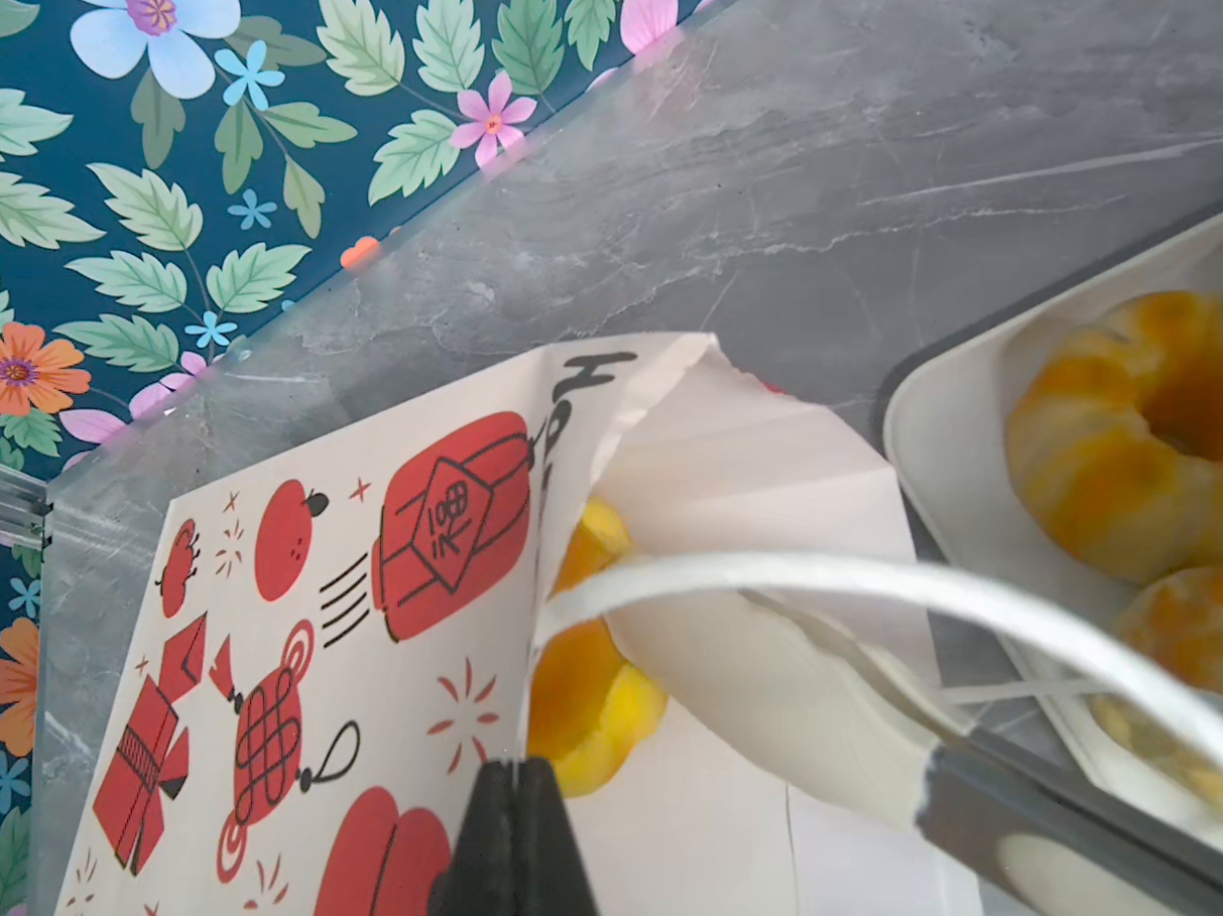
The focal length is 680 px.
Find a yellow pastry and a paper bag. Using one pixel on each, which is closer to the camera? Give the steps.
Yellow pastry: at (1201, 434), depth ≈ 21.4 cm
Paper bag: at (328, 665), depth ≈ 16.1 cm
Compare the depths: 16.1 < 21.4
Closer: paper bag
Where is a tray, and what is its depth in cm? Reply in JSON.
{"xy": [959, 384], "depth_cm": 27.7}
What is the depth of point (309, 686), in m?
0.164
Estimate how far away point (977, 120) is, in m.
0.328
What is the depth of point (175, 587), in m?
0.237
